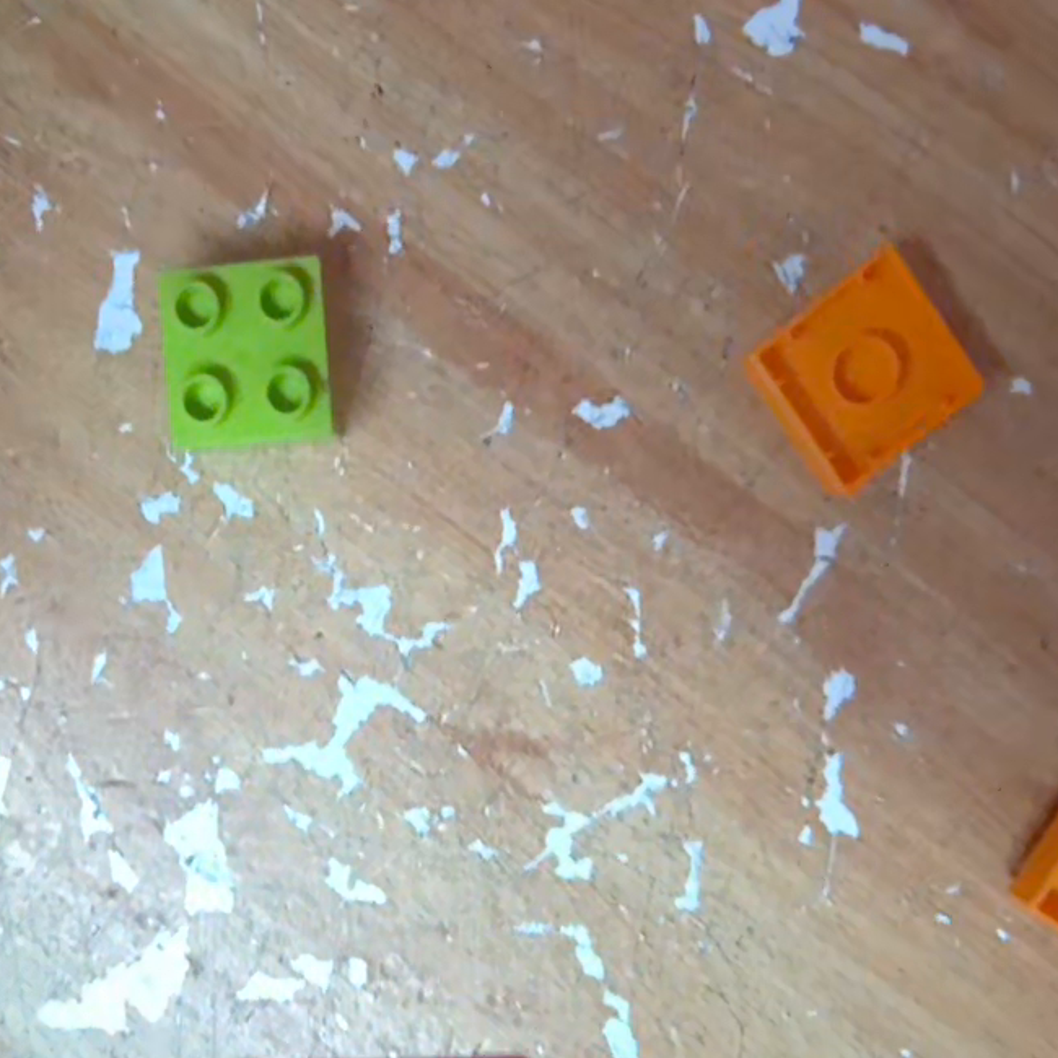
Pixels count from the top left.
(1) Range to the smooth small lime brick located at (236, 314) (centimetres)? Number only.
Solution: 20.8
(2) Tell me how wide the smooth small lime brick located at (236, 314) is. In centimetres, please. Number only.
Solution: 3.1
